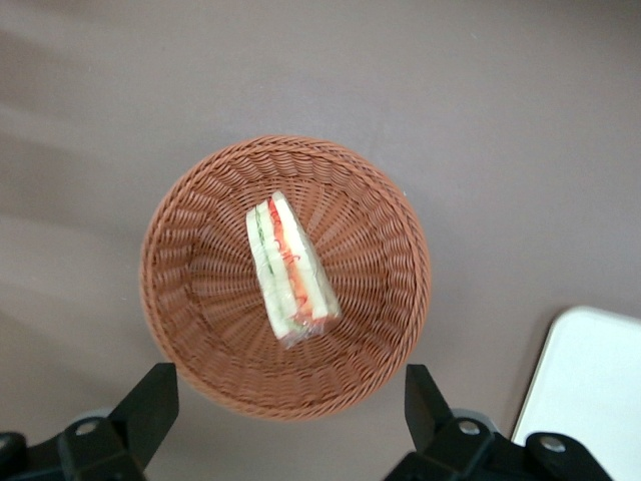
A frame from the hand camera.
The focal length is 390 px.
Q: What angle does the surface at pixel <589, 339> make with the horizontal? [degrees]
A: 1°
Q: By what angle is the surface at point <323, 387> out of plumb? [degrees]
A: 31°
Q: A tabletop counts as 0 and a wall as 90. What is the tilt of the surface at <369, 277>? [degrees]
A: 7°
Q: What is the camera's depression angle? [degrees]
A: 84°
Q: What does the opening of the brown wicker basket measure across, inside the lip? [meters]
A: 0.274 m
